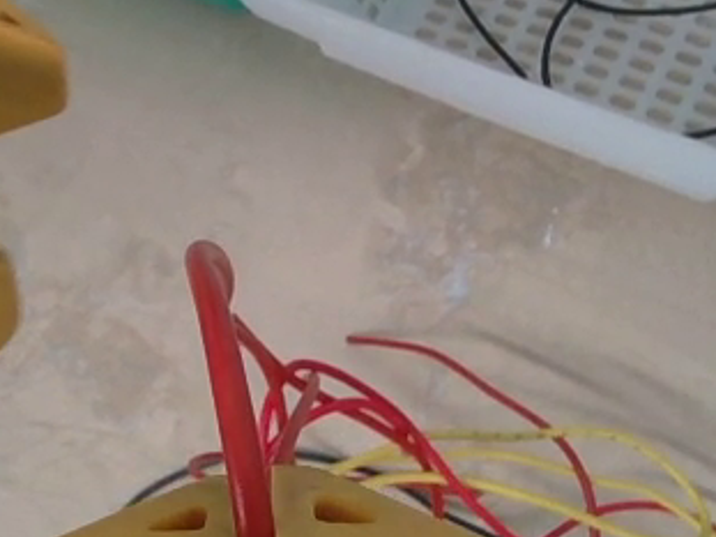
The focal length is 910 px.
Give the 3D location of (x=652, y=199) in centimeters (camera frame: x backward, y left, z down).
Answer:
(-38.6, -12.0, -2.9)

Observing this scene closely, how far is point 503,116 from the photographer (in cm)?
30.0

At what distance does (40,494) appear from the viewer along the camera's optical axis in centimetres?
41.5

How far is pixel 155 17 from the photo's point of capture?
0.478 m

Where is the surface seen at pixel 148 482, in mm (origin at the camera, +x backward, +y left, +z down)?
(-403, 93, 94)

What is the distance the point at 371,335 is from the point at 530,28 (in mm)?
156

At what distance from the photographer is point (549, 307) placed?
1.260ft

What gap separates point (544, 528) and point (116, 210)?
246 millimetres

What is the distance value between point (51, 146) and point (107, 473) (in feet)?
0.579

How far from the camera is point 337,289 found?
408 mm

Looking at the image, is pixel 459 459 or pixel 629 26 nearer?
pixel 459 459

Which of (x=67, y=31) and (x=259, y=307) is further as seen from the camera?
(x=67, y=31)

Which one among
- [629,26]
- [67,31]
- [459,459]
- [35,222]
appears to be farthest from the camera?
[67,31]

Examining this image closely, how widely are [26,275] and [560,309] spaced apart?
0.854ft

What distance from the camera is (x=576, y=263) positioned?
0.386 metres

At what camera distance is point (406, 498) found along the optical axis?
374mm

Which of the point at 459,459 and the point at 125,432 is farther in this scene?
the point at 125,432

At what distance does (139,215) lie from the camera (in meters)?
0.444

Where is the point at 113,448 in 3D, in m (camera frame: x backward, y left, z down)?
(-0.412, 0.112, 0.082)

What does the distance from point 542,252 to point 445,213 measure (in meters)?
0.045

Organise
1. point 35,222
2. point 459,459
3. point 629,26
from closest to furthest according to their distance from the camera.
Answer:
point 459,459 → point 629,26 → point 35,222

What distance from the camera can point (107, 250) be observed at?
0.443m

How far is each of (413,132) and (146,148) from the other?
138mm
